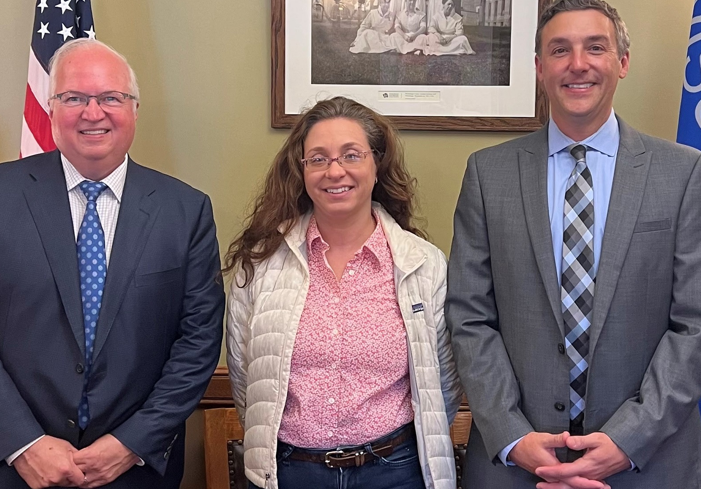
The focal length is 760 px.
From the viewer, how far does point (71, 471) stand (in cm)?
168

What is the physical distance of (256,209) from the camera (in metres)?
2.12

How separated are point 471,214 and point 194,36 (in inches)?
50.3

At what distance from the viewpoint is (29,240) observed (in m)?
1.74

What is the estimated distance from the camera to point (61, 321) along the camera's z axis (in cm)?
173

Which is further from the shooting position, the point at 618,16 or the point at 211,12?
the point at 211,12

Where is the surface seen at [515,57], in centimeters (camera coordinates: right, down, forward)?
(56, -63, 254)

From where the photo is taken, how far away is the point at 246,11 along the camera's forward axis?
2588mm

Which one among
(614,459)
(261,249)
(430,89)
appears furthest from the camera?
(430,89)

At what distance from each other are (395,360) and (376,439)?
20 centimetres

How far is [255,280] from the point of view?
197 cm

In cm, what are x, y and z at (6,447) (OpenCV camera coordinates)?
(-76, 45, 167)

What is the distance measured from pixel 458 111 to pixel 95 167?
1260mm

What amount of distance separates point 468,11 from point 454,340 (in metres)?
1.24

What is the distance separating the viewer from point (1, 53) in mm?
2630

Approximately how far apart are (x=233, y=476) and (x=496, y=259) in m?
1.18

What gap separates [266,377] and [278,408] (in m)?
0.08

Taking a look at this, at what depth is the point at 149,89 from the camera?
2.62m

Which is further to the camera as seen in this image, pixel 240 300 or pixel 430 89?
pixel 430 89

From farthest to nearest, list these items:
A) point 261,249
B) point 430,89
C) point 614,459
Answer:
point 430,89
point 261,249
point 614,459

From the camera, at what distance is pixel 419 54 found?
8.37 ft

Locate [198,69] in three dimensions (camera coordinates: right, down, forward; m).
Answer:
(-0.53, -0.61, 2.61)

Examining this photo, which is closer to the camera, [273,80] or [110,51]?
[110,51]
